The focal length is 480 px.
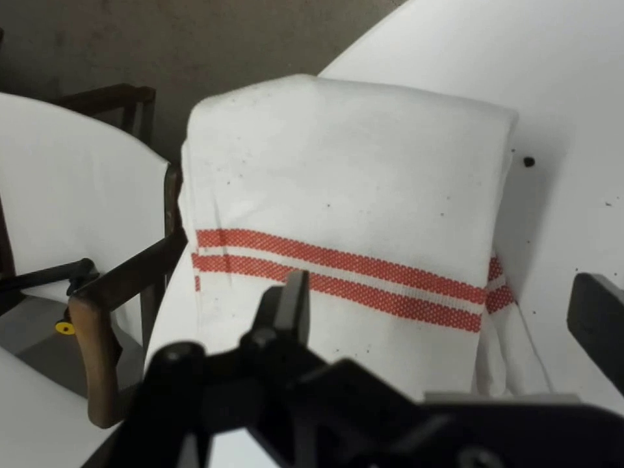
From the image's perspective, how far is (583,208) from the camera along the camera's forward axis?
20.1 centimetres

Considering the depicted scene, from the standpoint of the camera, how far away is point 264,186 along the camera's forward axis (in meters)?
0.228

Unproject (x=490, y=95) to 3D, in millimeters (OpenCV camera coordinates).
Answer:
(79, -62, 207)

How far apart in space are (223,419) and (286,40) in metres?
1.055

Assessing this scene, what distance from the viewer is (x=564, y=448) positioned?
8.2 cm

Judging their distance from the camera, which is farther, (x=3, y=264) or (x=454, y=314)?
(x=3, y=264)

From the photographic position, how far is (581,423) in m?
0.088

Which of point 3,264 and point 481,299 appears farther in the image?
point 3,264

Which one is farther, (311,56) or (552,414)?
(311,56)

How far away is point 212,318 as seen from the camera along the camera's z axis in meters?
0.256

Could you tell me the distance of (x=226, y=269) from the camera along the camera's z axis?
0.799ft

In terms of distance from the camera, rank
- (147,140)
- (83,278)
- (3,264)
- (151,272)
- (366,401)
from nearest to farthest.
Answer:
(366,401)
(151,272)
(83,278)
(3,264)
(147,140)

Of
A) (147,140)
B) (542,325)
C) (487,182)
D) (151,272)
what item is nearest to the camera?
(487,182)

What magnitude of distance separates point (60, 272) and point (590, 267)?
93.9 centimetres

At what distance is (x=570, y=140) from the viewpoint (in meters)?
0.196

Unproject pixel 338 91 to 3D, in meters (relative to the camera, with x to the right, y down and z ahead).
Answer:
(0.011, -0.060, 0.201)

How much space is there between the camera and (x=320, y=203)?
21.8 cm

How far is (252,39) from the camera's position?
1096mm

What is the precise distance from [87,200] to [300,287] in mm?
810

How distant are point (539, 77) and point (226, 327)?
0.191 m

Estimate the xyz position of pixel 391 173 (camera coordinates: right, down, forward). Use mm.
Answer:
(33, -25, 195)

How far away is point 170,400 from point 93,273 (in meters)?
0.902

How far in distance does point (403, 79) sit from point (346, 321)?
11.7cm
